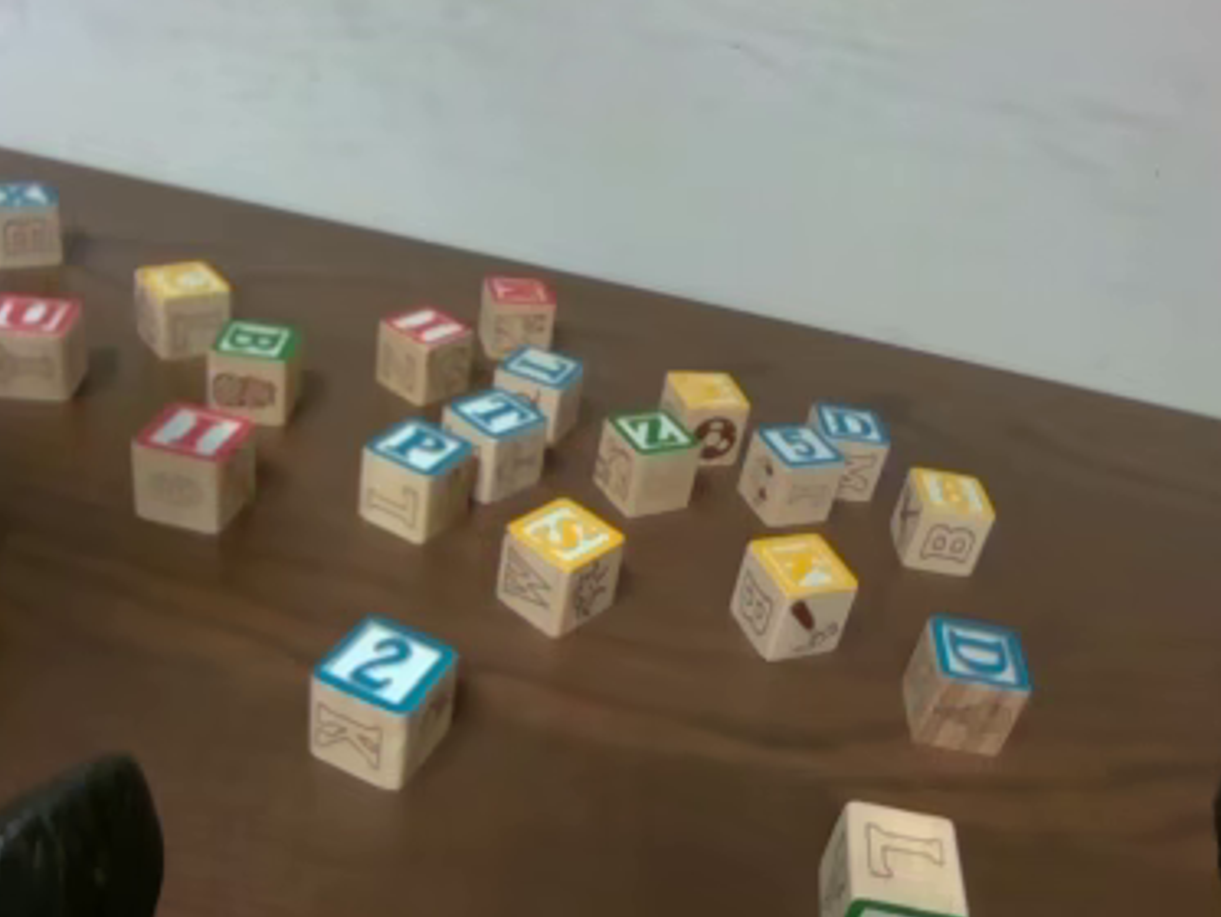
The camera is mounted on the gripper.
(1) Could you figure out which of the yellow-faced cube at column 561, row 561 and the green-lettered cube at column 895, row 915 is farther away?
Solution: yellow-faced cube
(2) Give your best guess for how wide the yellow-faced cube at column 561, row 561 is. (Unit: cm) Number only.
Solution: 4.4
